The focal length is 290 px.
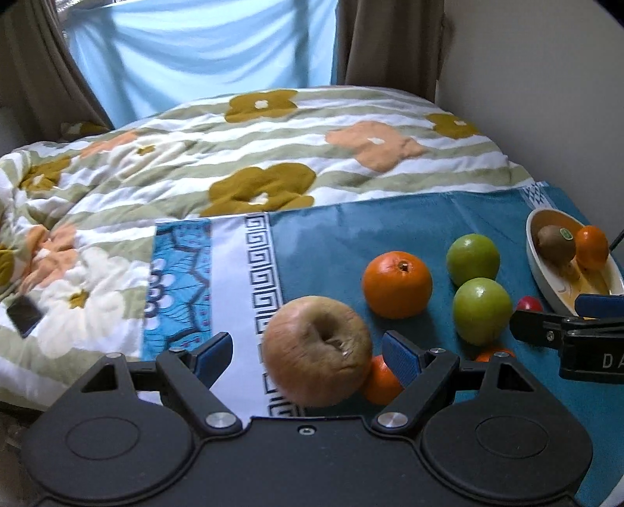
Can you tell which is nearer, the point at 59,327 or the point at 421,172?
the point at 59,327

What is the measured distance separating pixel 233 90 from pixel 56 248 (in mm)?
1106

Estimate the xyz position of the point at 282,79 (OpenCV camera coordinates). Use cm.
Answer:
(-12.4, -96.6, 123.8)

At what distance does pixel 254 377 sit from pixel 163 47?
147.0cm

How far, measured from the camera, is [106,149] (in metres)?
0.744

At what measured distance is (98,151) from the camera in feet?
2.432

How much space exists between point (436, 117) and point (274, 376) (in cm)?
112.4

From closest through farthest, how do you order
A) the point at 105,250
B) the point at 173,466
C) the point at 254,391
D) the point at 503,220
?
the point at 173,466
the point at 254,391
the point at 503,220
the point at 105,250

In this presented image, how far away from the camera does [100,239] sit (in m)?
0.567

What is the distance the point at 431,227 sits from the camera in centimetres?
30.2

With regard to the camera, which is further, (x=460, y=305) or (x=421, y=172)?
(x=421, y=172)

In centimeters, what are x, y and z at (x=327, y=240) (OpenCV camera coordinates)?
(2.0, -3.0, 28.9)

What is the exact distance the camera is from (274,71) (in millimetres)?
1198

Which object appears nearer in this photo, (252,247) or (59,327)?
(252,247)

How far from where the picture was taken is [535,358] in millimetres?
201

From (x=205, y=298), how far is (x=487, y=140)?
3.256ft

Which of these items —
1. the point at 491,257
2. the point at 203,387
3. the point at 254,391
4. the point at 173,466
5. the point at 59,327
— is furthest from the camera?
the point at 59,327

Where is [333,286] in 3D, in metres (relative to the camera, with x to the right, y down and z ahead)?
(0.023, 0.014, 0.255)

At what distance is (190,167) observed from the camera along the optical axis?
0.720 m

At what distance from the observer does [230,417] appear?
0.204ft

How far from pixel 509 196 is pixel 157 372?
18.56 inches

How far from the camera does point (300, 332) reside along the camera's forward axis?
0.534 ft

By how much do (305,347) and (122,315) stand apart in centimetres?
42.5
